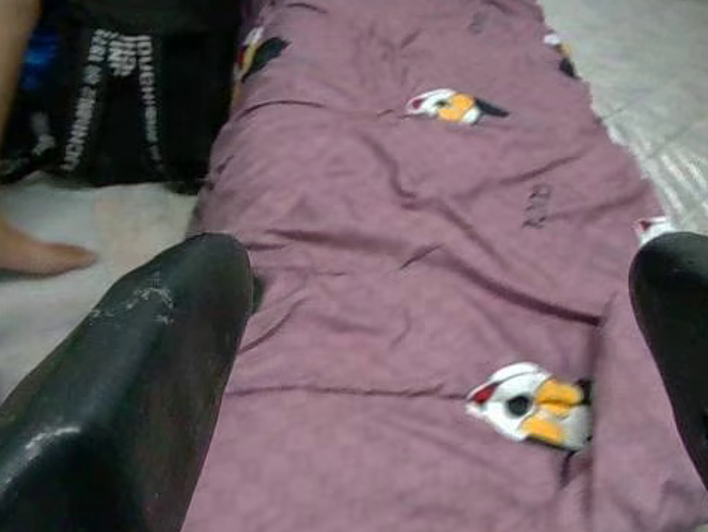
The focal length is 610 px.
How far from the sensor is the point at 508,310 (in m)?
0.51

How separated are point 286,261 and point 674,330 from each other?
0.45m

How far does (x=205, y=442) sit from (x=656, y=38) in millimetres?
1297

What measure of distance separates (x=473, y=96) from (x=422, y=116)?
0.333ft

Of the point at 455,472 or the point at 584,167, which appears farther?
the point at 584,167

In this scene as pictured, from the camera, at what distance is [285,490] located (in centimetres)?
37.3

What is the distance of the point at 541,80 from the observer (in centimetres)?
84.9

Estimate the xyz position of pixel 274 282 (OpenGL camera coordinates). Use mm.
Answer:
(-64, -13, -509)

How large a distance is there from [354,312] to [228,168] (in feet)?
0.86

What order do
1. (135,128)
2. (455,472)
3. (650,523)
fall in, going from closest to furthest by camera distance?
(650,523) → (455,472) → (135,128)

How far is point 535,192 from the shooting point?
2.126 feet

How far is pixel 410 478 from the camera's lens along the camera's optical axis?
0.39 meters

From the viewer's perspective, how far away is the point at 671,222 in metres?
0.69

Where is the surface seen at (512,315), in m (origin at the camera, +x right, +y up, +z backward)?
(0.133, -0.042, -0.505)

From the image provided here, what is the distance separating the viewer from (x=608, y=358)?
440mm

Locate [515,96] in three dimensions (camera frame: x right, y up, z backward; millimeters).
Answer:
(222, 232, -811)

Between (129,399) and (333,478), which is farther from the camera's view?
(333,478)

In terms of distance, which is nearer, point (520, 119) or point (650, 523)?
point (650, 523)

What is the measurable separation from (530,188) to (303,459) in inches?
15.87

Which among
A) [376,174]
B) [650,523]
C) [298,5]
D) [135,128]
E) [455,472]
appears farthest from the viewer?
[135,128]

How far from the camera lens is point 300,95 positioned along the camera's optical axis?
29.02 inches

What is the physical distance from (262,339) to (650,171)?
0.57 metres

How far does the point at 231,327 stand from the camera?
97 mm
